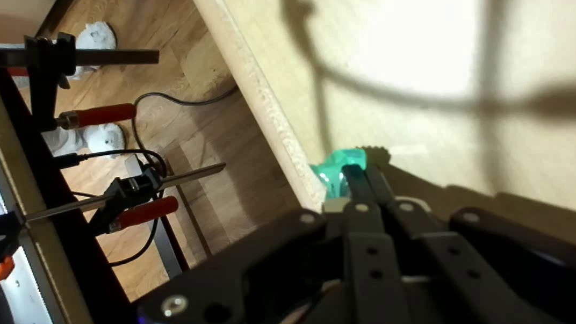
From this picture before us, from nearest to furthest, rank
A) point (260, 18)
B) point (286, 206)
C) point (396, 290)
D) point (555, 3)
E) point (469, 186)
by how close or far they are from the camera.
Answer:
point (396, 290), point (555, 3), point (469, 186), point (260, 18), point (286, 206)

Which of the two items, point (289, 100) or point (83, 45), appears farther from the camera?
point (83, 45)

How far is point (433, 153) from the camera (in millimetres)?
162

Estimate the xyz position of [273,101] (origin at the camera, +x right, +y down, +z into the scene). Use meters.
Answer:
(-0.007, -0.030, 0.198)

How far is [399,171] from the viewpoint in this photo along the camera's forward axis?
171mm

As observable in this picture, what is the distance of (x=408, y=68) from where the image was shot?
6.32 inches

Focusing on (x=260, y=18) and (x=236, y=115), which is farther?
(x=236, y=115)

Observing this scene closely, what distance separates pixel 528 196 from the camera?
14.6cm

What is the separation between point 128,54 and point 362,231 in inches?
17.87

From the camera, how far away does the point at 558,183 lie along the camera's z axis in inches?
5.54

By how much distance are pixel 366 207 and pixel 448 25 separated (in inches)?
3.12

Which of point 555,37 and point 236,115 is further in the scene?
point 236,115

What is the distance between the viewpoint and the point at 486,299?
79 mm

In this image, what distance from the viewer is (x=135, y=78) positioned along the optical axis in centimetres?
143.6

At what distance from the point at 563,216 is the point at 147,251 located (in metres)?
1.54

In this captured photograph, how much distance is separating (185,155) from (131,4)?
558mm

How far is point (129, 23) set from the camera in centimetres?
139.4

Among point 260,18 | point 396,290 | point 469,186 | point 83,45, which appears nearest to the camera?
point 396,290

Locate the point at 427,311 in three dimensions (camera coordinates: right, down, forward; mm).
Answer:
(31, 33, 87)

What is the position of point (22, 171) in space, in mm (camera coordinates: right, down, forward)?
(-235, 8, 353)

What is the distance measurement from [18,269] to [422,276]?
0.36 meters

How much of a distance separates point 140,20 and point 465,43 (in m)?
1.42

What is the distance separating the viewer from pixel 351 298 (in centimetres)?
8.2
